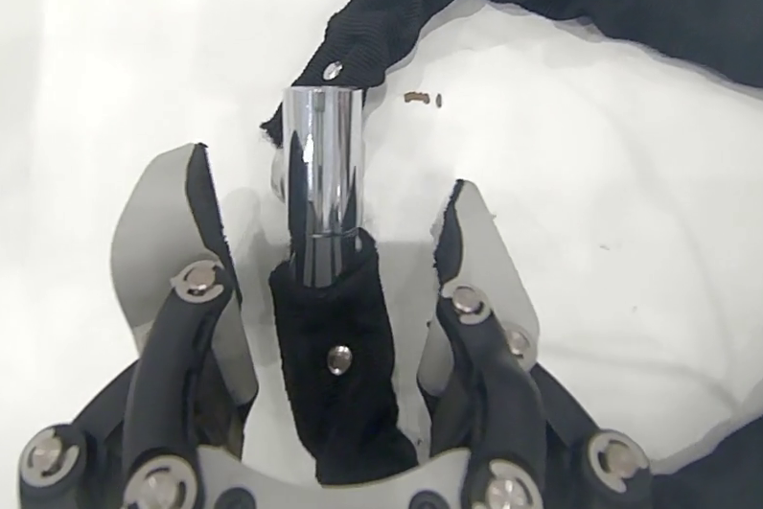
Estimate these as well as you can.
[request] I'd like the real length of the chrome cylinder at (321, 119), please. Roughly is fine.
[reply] I'd say 5 cm.
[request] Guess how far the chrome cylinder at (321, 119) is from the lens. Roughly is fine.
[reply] I'd say 11 cm.
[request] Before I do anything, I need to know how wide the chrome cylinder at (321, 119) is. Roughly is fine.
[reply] About 2 cm, judging by the image.
